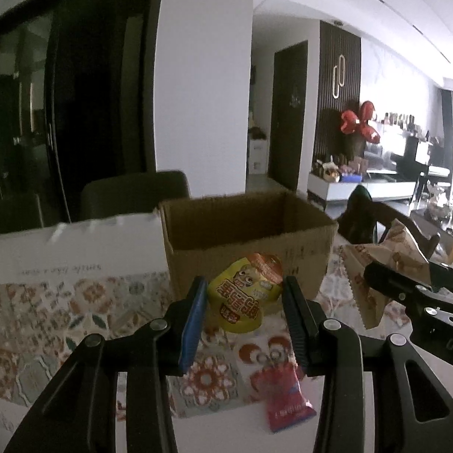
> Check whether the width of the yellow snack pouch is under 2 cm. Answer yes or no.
No.
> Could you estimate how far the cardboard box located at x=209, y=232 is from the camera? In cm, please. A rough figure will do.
39
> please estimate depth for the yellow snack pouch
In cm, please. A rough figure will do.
11
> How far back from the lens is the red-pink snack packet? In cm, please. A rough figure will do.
22
